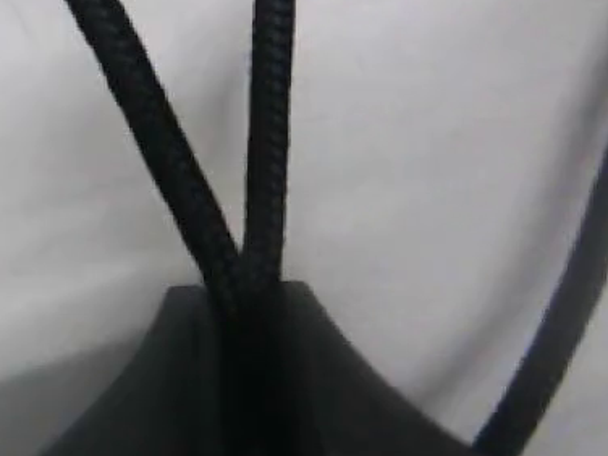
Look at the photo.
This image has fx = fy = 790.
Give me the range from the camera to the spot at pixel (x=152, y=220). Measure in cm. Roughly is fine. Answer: 14 centimeters or so.
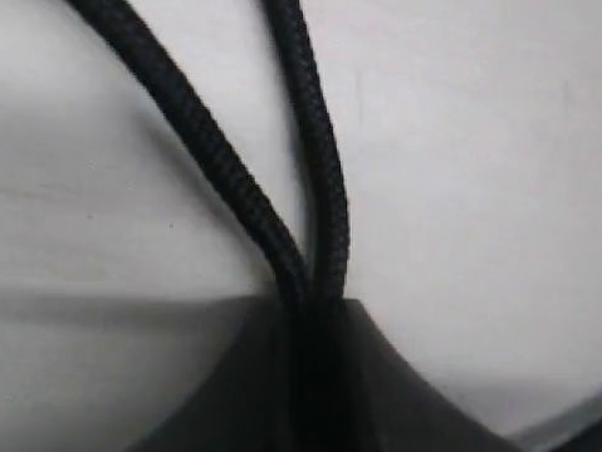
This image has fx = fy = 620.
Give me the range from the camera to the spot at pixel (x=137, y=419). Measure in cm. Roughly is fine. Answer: 12 centimeters or so.
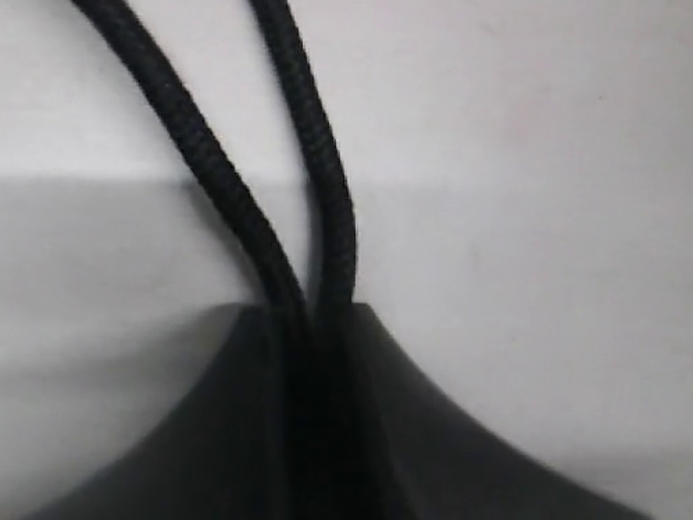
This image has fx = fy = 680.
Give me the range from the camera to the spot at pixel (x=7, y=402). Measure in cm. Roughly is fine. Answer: 11 centimeters or so.
